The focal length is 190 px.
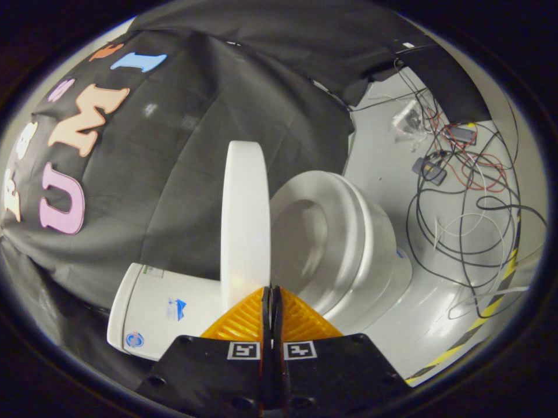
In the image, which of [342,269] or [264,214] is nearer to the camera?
[264,214]

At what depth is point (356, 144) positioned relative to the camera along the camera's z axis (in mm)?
813

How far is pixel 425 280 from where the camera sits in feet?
1.191

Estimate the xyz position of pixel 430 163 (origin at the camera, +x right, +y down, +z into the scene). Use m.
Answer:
(0.477, -0.171, 0.440)

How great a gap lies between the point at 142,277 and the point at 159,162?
0.450 m

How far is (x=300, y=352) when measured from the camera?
0.189 ft

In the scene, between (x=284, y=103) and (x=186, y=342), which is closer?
(x=186, y=342)

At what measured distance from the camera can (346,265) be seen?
0.629ft

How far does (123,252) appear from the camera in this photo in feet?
1.752

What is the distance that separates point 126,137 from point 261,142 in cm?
54.8

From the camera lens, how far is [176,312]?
0.340 metres

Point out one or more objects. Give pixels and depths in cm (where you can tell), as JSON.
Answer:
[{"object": "white cistern", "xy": [160, 310], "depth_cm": 31.9}, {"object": "toilet lid", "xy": [245, 215], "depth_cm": 14.5}, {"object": "seat", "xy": [328, 232]}, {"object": "black cloth wall", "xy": [177, 162], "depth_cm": 60.3}, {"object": "floor", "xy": [381, 145], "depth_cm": 67.4}]

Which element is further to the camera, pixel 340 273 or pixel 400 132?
pixel 400 132

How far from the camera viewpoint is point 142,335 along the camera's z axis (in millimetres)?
225

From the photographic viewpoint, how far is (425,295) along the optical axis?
1.106 feet

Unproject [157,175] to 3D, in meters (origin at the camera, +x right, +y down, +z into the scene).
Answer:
(-0.435, -0.143, 0.576)

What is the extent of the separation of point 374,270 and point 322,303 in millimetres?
78

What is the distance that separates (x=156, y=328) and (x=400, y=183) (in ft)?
2.758
